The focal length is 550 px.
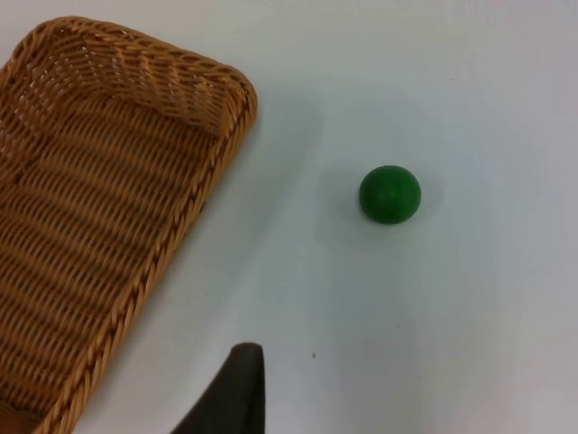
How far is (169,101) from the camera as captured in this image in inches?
16.90

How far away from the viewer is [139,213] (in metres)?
0.411

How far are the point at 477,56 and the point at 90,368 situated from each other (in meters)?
0.382

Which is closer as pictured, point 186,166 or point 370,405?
point 370,405

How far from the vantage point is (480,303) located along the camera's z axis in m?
0.385

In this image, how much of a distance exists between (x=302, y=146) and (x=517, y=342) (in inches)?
8.34

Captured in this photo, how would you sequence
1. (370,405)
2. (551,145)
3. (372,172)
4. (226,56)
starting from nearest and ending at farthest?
(370,405)
(372,172)
(551,145)
(226,56)

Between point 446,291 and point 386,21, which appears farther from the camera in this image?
point 386,21

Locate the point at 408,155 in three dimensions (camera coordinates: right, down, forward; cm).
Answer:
(9.4, -6.1, 43.1)

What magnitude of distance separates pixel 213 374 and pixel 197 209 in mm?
112

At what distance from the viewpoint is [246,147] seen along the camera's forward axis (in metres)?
0.439

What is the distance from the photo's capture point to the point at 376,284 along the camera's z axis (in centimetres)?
39.2

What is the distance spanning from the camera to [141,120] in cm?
44.2

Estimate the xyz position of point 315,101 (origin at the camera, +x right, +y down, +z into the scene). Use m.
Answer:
(0.023, -0.108, 0.453)

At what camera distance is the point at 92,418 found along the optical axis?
14.33 inches

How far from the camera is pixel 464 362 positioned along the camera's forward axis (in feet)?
1.213

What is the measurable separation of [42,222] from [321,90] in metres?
0.241
